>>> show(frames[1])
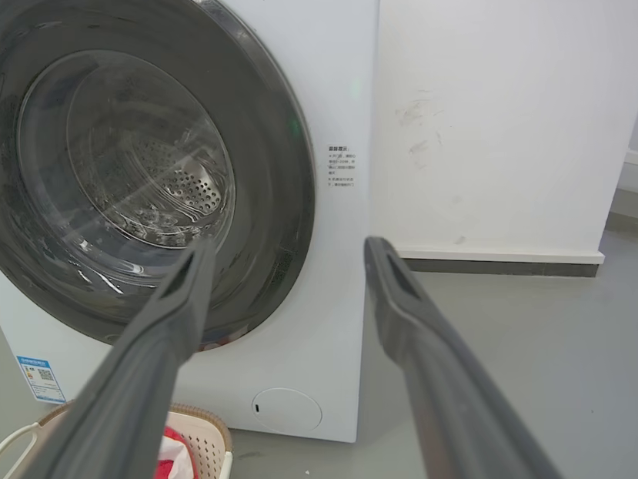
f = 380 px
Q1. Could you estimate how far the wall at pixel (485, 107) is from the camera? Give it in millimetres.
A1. 943 mm

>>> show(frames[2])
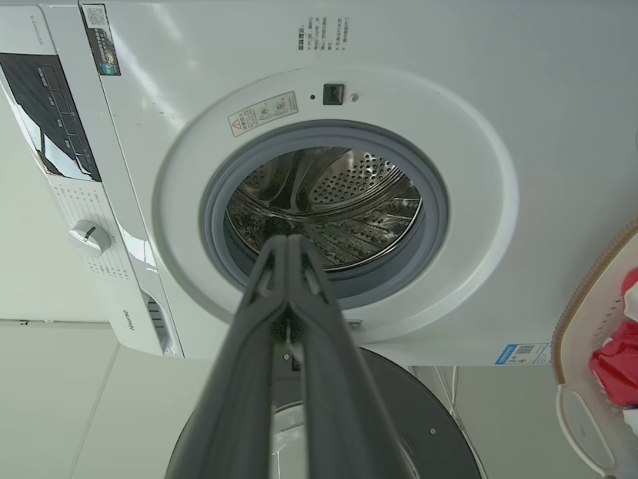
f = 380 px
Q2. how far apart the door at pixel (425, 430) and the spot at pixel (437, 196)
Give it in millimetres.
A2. 359 mm

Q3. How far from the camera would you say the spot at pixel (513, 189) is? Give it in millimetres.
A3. 482 mm

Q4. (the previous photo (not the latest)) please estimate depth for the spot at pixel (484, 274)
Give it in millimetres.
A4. 1143 mm

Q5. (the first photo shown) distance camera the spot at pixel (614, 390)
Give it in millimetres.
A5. 772 mm

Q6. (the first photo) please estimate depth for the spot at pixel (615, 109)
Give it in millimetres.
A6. 924 mm

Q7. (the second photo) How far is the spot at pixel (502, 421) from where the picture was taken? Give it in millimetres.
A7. 1008 mm

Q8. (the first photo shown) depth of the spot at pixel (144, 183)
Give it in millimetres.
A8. 517 mm

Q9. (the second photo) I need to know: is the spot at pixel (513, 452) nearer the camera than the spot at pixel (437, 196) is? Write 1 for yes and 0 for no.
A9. 0

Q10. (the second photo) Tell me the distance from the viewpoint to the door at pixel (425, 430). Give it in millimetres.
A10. 595 mm

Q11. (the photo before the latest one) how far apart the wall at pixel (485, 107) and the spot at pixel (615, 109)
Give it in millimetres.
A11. 298 mm

